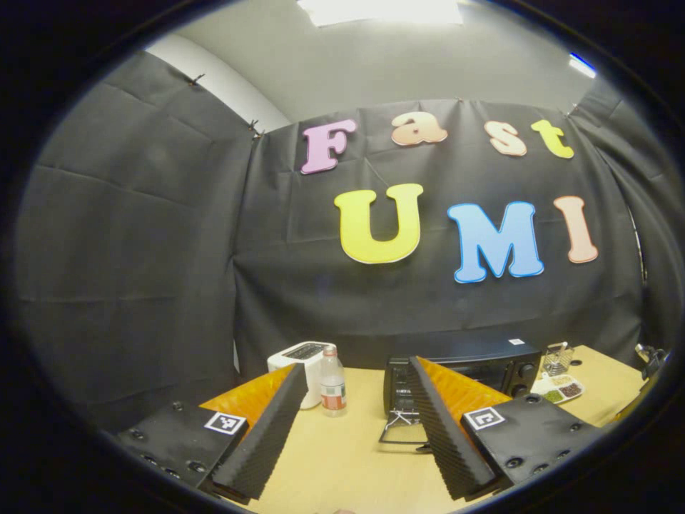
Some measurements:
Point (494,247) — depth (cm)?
Approx. 68.4 cm.
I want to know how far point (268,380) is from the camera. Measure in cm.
Approx. 11.1 cm.
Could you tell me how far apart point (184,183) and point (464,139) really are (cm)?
Approx. 123.8 cm.
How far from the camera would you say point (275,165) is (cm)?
Approx. 110.1 cm.
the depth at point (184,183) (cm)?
Approx. 75.1 cm.
